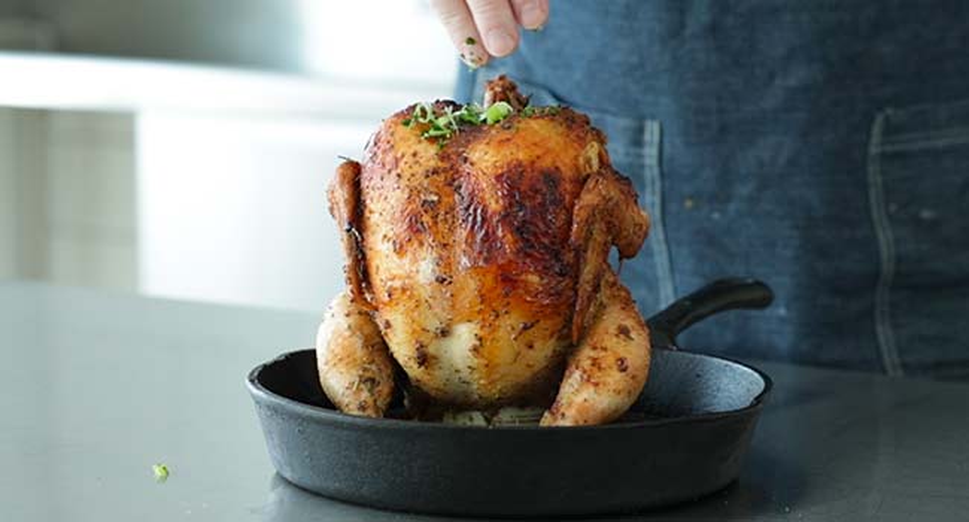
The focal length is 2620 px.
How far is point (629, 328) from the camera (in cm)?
132.8
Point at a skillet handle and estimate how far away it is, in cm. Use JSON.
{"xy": [707, 306], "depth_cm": 158.0}
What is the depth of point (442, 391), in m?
1.35
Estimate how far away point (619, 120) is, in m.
1.85
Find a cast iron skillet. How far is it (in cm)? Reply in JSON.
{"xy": [529, 458], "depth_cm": 124.9}
